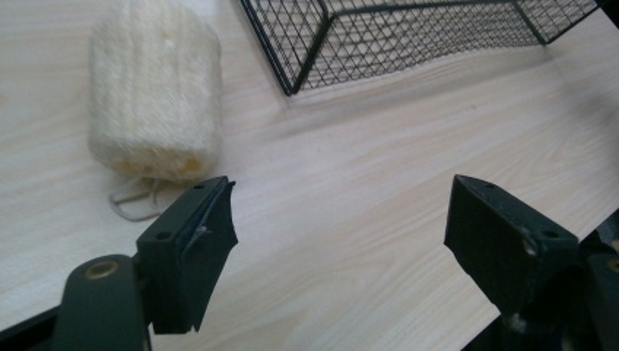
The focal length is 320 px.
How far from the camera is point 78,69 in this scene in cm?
19.3

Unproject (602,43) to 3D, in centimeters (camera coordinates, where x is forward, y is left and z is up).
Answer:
(44.2, -41.0, 18.6)

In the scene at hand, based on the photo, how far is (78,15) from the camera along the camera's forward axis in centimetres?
20.6

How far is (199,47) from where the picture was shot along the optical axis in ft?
0.530

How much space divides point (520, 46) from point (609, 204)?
196mm

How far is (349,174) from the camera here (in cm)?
22.9

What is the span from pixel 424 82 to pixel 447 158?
76 millimetres

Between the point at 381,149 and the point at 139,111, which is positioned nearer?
the point at 139,111

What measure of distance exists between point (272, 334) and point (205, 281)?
11.5cm

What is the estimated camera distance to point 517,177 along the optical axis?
28.7 cm

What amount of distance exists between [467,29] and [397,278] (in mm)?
288

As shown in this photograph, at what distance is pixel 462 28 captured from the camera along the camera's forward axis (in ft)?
1.125

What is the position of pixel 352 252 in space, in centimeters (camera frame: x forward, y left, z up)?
(20.9, -2.8, -5.0)

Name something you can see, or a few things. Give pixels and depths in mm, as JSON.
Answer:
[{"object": "loofah", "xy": [152, 95], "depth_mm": 140}]

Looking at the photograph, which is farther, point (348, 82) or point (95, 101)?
point (348, 82)

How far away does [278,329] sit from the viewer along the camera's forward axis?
17.8 centimetres

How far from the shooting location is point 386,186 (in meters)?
0.236
